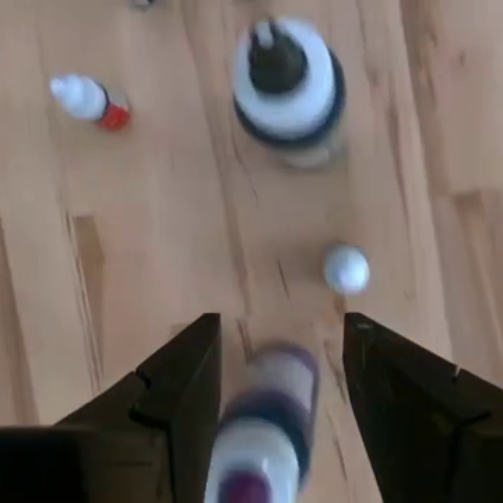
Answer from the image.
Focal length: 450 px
| required jaw opening for the tiny bottle near 85,98 | 19 millimetres |
